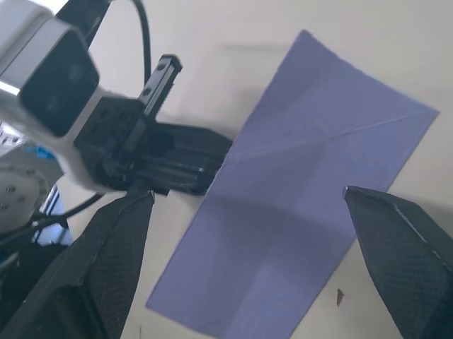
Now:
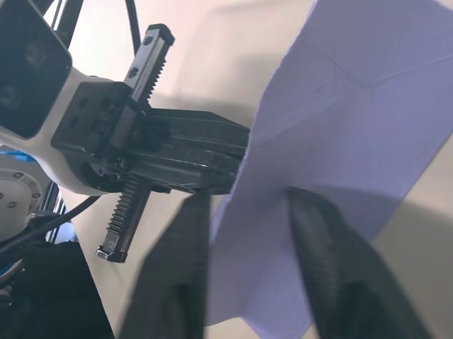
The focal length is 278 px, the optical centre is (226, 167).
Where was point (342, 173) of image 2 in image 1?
[323, 210]
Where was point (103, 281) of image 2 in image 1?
hidden
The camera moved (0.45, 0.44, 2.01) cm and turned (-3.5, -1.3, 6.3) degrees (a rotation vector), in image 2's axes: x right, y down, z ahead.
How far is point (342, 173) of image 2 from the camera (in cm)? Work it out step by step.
Match in image 1: (323, 210)
Lens distortion: small
Without the rotation = (323, 210) rotated by (3.5, 1.3, -6.3) degrees = (333, 182)
Parallax in x = 333 - 342 = -9 px, too small to triangulate
Depth by eye ≈ 9.6 cm
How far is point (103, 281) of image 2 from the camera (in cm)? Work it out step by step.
Match in image 1: hidden, so can't triangulate
Depth by eye ≈ 23.5 cm
